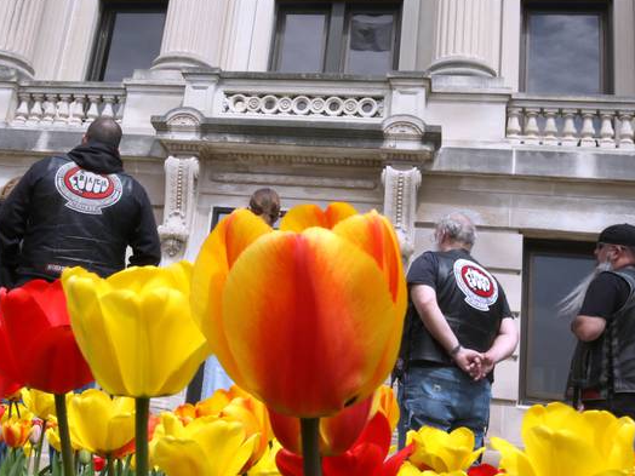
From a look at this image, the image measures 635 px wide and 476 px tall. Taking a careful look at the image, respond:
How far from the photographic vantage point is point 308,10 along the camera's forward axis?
44.6 feet

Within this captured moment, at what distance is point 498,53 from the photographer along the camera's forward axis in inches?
486

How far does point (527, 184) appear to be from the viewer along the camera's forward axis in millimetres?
9800

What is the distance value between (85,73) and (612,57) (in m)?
9.66

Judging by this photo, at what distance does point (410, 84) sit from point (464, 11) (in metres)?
1.87

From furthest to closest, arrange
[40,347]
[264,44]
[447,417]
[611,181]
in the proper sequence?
[264,44]
[611,181]
[447,417]
[40,347]

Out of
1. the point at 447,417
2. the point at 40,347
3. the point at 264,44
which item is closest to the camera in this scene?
the point at 40,347

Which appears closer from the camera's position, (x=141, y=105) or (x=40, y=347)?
(x=40, y=347)

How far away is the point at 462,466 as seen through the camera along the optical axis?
53.5 inches

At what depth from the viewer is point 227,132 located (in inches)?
393

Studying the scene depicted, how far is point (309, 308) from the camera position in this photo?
1.64 feet

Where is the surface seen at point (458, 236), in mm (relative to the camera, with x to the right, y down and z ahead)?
(877, -7, 4442)

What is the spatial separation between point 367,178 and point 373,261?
9.63 m

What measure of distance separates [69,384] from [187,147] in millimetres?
9521

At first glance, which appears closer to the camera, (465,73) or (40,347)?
(40,347)

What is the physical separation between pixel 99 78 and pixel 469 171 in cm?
790

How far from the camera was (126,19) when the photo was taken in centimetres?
1436

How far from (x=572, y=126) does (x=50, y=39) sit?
964 centimetres

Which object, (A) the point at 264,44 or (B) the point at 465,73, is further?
(A) the point at 264,44

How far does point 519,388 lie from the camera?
369 inches

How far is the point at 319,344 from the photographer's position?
0.50 m

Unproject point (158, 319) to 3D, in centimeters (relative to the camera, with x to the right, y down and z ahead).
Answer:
(-15, 8, 65)

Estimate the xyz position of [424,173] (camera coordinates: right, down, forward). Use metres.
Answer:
(1.48, -0.89, 9.88)
